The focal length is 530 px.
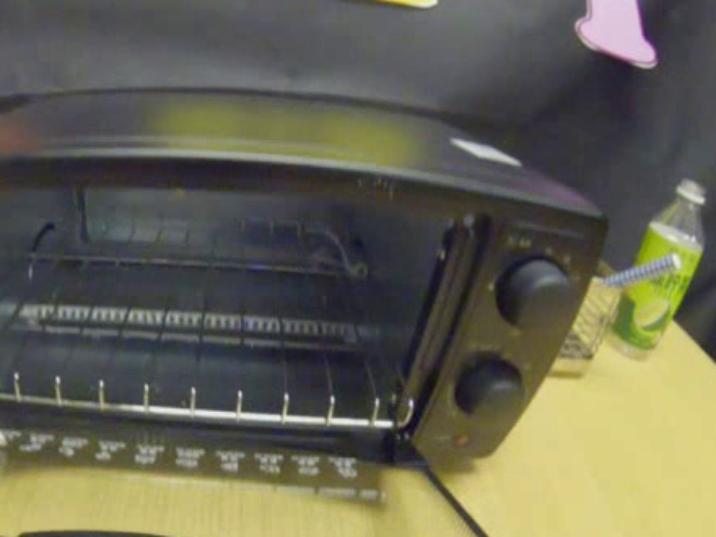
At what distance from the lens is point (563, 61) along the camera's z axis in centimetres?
73.8

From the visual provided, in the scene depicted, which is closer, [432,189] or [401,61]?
[432,189]

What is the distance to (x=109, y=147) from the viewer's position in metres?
0.188

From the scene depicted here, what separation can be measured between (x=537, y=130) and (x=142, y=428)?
2.468ft

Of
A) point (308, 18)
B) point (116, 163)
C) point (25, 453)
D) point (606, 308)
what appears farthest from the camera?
point (308, 18)

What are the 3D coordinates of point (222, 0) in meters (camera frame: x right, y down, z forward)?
(-0.141, -0.420, 0.597)

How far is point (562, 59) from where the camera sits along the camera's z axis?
0.735m

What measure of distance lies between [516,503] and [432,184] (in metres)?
0.222

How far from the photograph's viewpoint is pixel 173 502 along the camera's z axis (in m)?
0.233

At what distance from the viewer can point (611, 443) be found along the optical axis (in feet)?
1.210

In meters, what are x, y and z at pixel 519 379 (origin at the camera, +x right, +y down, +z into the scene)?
(0.086, 0.060, 0.258)

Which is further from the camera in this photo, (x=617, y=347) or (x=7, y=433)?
(x=617, y=347)

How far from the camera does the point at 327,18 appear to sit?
2.108 ft

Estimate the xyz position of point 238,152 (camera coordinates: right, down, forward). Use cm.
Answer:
(-4.3, -5.3, 19.7)

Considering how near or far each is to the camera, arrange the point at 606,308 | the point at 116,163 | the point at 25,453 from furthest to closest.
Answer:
the point at 606,308 → the point at 25,453 → the point at 116,163

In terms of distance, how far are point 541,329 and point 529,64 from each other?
656mm

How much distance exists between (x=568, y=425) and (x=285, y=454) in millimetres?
237

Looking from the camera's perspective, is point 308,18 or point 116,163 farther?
point 308,18

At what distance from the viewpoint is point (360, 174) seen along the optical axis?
20.7cm

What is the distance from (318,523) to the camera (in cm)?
24.2

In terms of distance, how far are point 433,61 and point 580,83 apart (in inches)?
10.59

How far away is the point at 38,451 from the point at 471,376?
0.242 meters

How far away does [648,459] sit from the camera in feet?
1.180
